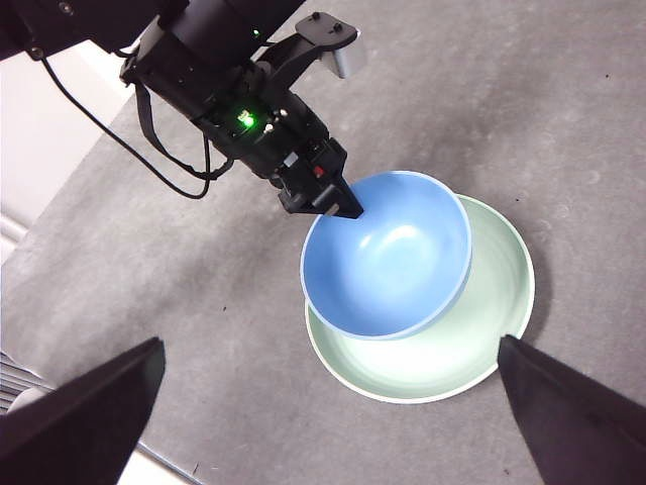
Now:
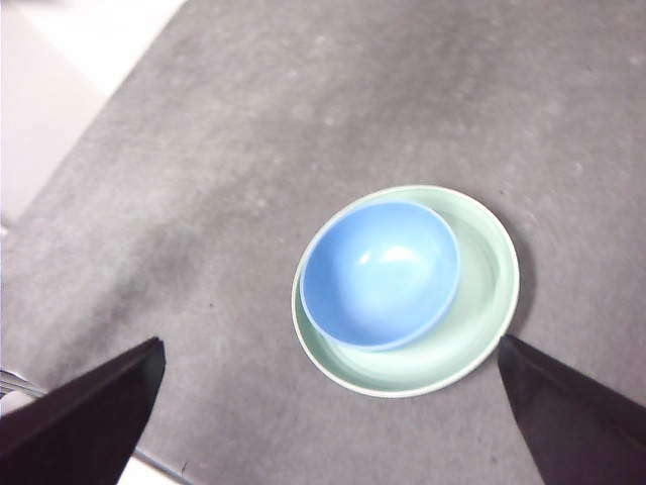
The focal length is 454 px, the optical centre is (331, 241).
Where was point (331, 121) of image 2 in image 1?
[346, 127]
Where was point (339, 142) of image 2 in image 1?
[354, 148]
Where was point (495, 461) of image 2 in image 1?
[507, 473]
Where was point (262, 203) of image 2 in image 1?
[277, 207]
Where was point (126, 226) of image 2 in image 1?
[142, 228]
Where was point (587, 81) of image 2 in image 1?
[606, 88]
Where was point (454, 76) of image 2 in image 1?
[470, 82]
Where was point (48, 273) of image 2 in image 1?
[66, 273]
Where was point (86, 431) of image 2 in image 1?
on the gripper
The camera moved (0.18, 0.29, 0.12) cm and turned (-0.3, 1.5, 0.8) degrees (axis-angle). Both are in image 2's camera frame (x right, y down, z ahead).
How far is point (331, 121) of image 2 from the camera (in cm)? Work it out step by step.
Match in image 1: (346, 127)
Lens distortion: small
Corrected for the turn = (346, 127) rotated by (0.3, -1.5, -0.8) degrees = (333, 124)
Shift in y = 124 − 121 = 3 px, too small to triangulate
Depth ≈ 56.8 cm
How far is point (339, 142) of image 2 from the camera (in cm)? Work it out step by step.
Match in image 1: (354, 148)
Lens distortion: small
Corrected for the turn = (354, 148) rotated by (0.3, -1.5, -0.8) degrees = (341, 145)
Shift in y = 145 − 142 = 3 px, too small to triangulate
Depth ≈ 54.3 cm
